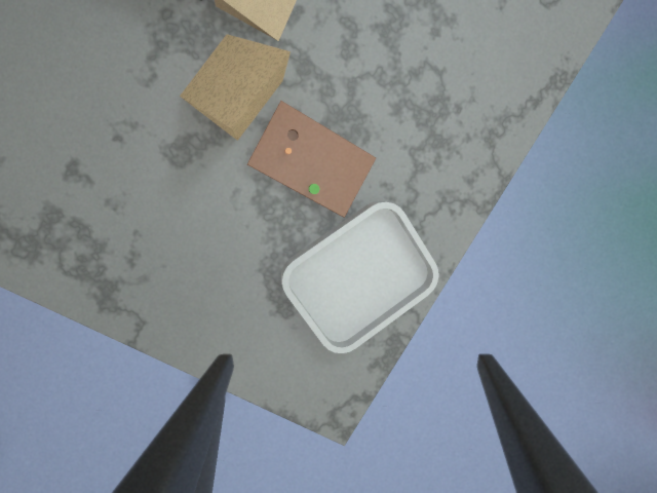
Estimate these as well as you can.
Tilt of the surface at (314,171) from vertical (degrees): 90 degrees
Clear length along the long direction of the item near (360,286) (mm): 132 millimetres
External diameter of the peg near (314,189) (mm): 10 millimetres
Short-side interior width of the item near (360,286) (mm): 102 millimetres
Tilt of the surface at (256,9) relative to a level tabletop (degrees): 27 degrees
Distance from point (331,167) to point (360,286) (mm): 127 millimetres
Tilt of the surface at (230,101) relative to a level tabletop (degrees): 57 degrees
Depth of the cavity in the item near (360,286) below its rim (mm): 16 millimetres
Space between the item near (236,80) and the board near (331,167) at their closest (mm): 10 millimetres
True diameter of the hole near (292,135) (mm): 10 millimetres
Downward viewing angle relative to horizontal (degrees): 77 degrees
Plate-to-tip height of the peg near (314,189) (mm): 9 millimetres
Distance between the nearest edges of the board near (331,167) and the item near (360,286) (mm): 4 millimetres
